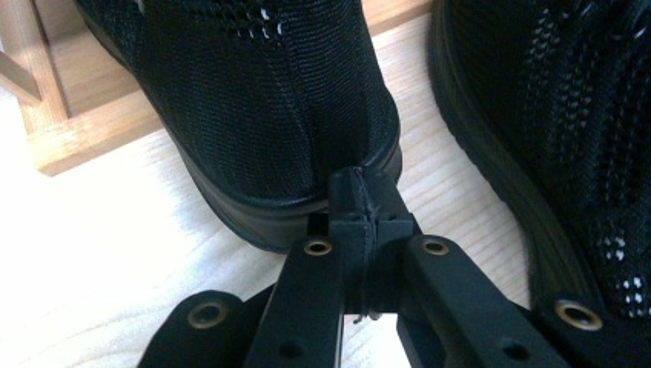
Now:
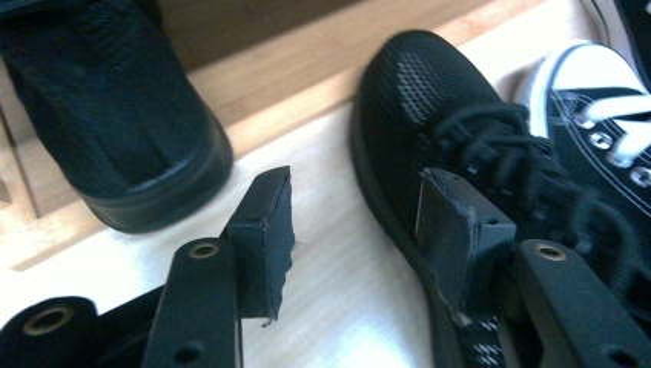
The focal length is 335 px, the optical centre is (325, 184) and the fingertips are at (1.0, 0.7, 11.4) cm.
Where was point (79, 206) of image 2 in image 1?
[113, 107]
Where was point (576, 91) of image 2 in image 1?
out of view
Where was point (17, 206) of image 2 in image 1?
[48, 104]
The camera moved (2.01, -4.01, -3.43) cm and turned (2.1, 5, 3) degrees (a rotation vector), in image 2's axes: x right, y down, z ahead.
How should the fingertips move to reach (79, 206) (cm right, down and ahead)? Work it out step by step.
Same point in image 1: (113, 107)
Lens distortion: small
Without the rotation = (113, 107) rotated by (-2.1, -5, -3) degrees = (68, 128)
Shift in y = 128 - 206 = -78 px
Pixels from centre = 128 - 184 = -56 px
Depth = (focal length * move down - pixels from centre * move ahead) / shift = (335 * (-4.01) - (-56) * (-3.43)) / (-78) = (-1343.35 - 192.08) / (-78) = -1535.43 / (-78) = 19.7 cm
Right of the camera ≈ -14.7 cm
Down from the camera ≈ 1.3 cm
From the fingertips = (right, down, depth) - fingertips = (-14.7, 1.3, 19.7) - (1.0, 0.7, 11.4) = (-15.7, 0.6, 8.3) cm
Is that point where the fingertips would close? no
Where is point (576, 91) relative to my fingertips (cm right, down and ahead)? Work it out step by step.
Same point in image 1: out of view, so can't triangulate
Estimated depth ≈ 21.5 cm
Right of the camera ≈ 16.3 cm
Down from the camera ≈ -6.1 cm
From the fingertips = (right, down, depth) - fingertips = (16.3, -6.1, 21.5) - (1.0, 0.7, 11.4) = (15.3, -6.8, 10.1) cm
Is that point where the fingertips would close? no
